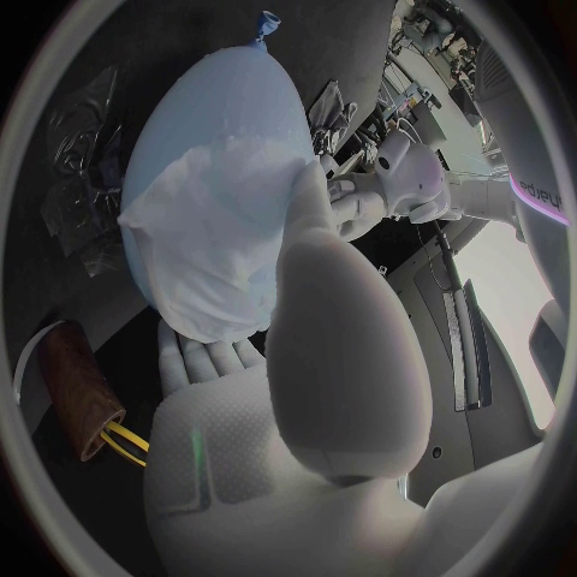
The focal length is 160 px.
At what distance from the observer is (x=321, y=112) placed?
25.0cm

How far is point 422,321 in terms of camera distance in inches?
56.75
